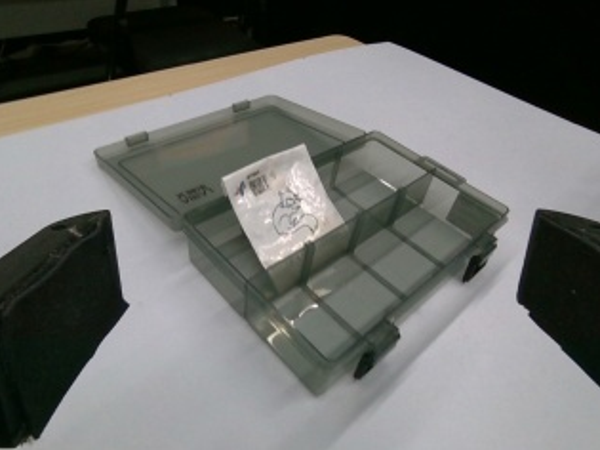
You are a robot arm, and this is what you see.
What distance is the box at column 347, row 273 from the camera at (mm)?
Around 292 millimetres.
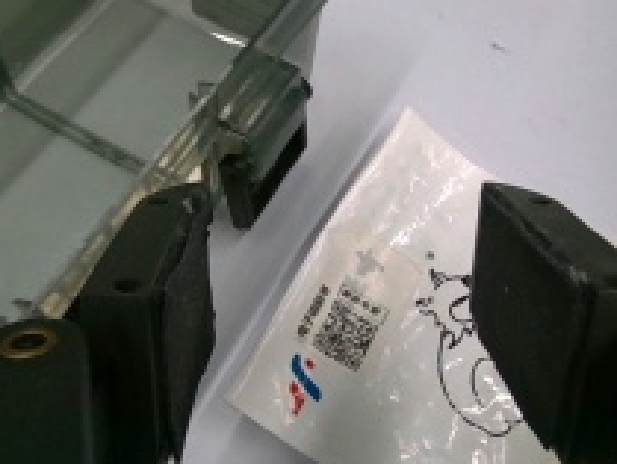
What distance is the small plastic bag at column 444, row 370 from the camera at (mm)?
Around 132 millimetres.
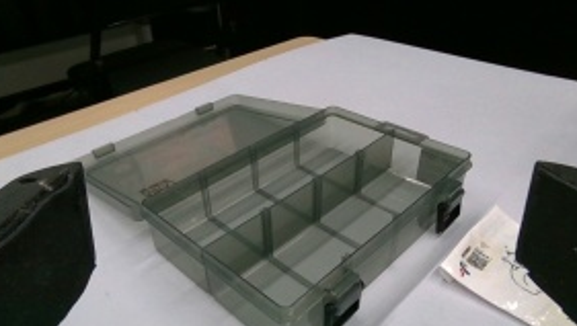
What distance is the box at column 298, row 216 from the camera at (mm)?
Around 302 millimetres.
